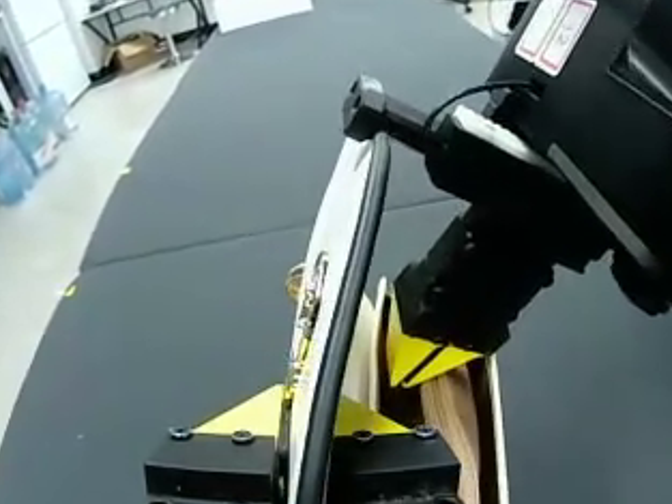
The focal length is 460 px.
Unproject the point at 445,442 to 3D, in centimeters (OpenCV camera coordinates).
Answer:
(2.4, 4.1, 8.9)

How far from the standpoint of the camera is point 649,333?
0.301 meters

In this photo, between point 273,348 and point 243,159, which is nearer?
point 273,348

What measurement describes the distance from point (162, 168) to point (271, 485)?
657 millimetres

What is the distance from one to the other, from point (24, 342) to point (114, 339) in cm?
166.4

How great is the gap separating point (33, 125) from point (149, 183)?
3237 mm

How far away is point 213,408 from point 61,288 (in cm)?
190.6

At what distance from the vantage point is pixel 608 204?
3.24 inches

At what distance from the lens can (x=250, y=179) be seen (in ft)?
1.894

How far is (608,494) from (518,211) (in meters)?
0.232

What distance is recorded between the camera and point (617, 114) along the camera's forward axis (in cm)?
8.1

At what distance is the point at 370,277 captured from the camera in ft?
1.346

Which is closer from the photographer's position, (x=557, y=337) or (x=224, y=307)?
(x=557, y=337)

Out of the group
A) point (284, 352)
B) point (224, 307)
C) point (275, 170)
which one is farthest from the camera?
point (275, 170)

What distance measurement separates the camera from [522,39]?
12.2cm

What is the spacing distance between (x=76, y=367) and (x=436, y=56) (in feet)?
2.546

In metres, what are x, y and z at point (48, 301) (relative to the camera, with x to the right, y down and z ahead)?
(-1.312, 0.245, 1.782)

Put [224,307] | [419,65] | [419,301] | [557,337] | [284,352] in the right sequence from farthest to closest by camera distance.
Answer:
[419,65] → [224,307] → [284,352] → [557,337] → [419,301]

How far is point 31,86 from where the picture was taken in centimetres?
359.8

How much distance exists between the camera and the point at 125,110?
3.616 m

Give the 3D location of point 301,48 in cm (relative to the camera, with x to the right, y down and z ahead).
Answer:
(-7.5, -47.5, 98.5)

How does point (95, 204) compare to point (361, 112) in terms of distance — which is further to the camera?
point (95, 204)

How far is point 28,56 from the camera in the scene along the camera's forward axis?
352.4cm
